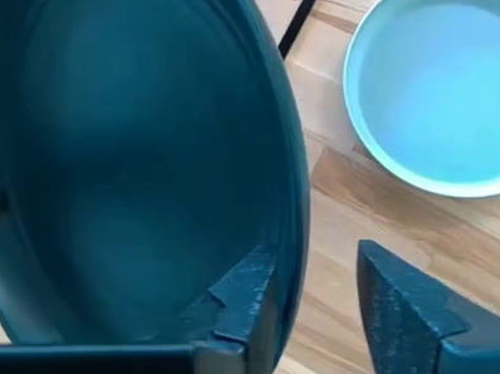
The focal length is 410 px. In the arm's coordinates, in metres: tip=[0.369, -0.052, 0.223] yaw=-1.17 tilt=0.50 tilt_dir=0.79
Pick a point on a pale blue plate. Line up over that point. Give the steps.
Pale blue plate: pixel (470, 74)
Where the gripper would land: (352, 239)
Gap right in the picture ≈ 0.099 m
Gap up in the picture ≈ 0.135 m
Picture right, in the arm's axes = (cos(yaw), sin(yaw)) = (cos(-1.17), sin(-1.17)) = (0.390, -0.921)
Picture up, in the arm's axes = (-sin(yaw), cos(yaw)) = (0.921, 0.390)
Move = gap right · picture right + gap up · picture up = 0.099 · (0.390, -0.921) + 0.135 · (0.921, 0.390) = (0.163, -0.039) m
Goal = tip + move = (0.369, -0.052) + (0.163, -0.039) = (0.532, -0.091) m
Distance to move = √(0.163² + (-0.039)²) = 0.168 m
Already lined up (within 0.02 m)? 0.168 ≥ 0.02, so no
